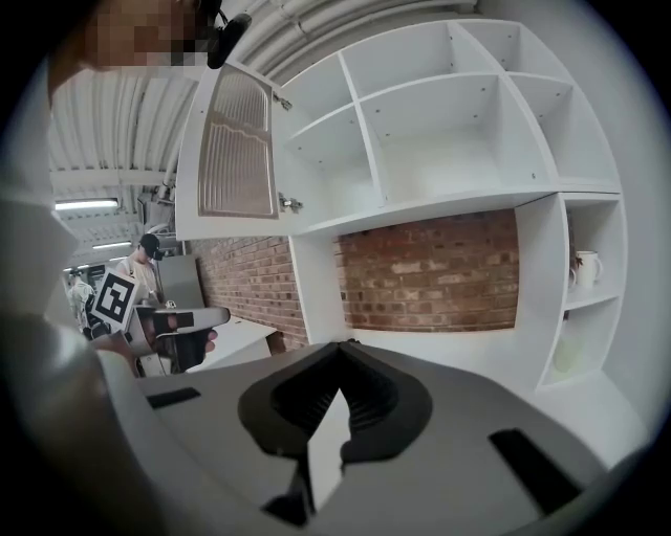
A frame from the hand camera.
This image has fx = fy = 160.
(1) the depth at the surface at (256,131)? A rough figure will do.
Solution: 0.36 metres.
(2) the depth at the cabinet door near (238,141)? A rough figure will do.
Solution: 0.32 metres.
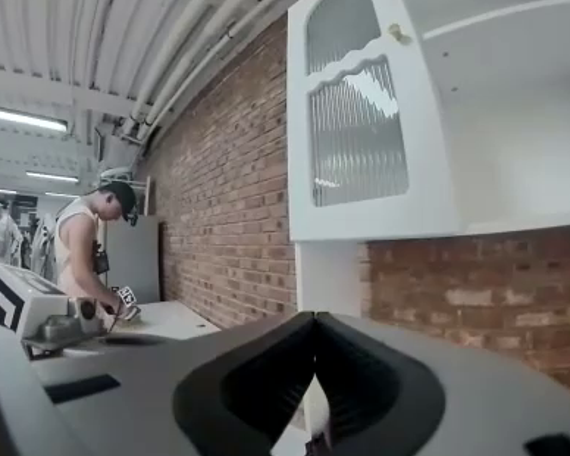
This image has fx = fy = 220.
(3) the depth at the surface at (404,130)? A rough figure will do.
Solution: 0.27 metres.
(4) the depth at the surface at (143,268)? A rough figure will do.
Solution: 1.99 metres.
